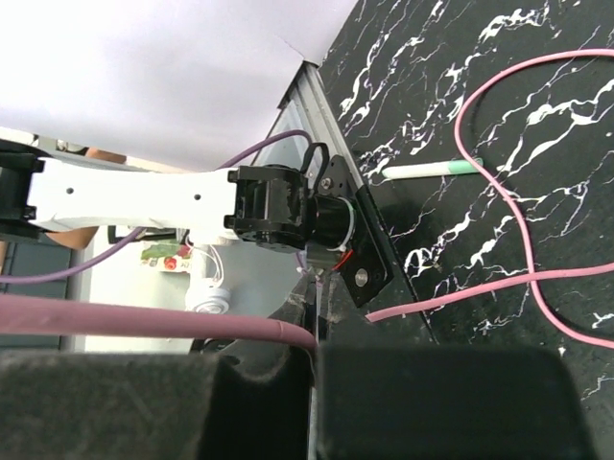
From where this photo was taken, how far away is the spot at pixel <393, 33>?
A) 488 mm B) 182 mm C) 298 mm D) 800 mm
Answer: A
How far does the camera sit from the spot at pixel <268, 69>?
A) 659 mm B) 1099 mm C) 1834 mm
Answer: A
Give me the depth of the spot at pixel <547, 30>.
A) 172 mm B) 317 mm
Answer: B
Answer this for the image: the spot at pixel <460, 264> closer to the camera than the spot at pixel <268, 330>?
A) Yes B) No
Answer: B
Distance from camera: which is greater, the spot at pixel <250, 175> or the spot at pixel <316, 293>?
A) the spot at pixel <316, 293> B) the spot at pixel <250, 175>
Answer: B
